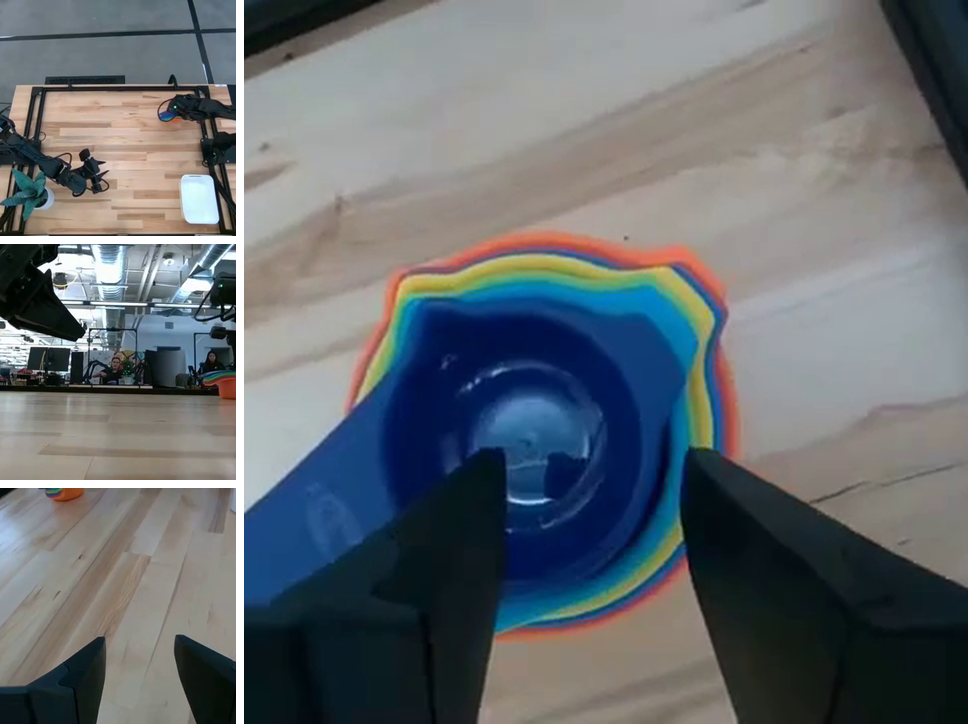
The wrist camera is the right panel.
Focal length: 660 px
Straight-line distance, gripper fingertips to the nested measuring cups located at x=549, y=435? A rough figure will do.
0.02 metres.
